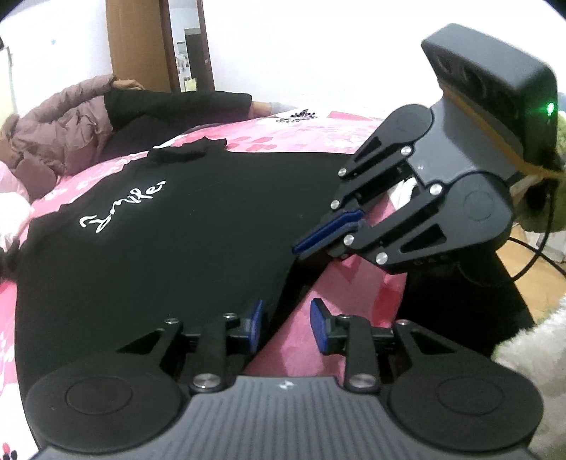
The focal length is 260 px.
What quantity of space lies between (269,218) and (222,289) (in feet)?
0.308

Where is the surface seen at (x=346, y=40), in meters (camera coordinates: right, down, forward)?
(0.343, -1.110, 1.130)

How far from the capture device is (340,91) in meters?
1.336

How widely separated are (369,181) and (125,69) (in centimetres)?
250.6

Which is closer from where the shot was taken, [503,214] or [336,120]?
[503,214]

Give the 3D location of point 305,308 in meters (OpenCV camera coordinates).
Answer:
(0.014, 0.047, 0.179)

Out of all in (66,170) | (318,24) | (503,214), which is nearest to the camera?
(503,214)

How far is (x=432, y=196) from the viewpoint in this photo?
13.5 cm

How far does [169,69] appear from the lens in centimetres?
203.7

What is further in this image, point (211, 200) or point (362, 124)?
point (362, 124)

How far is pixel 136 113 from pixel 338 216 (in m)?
0.888

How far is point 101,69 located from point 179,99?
1743mm

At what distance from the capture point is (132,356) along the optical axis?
6.3cm

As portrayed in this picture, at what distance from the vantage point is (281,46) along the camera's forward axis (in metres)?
1.355

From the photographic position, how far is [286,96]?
1548mm

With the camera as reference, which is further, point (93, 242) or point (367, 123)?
point (367, 123)

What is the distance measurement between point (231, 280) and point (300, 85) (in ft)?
5.300

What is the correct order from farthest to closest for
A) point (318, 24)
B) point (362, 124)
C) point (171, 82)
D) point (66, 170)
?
point (171, 82)
point (318, 24)
point (66, 170)
point (362, 124)

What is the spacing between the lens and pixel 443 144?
0.135 metres

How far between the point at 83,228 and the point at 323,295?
35.3 centimetres

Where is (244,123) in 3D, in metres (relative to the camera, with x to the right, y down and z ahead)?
(-0.126, -0.369, 0.772)

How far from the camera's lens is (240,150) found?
0.511 meters

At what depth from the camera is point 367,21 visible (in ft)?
3.263
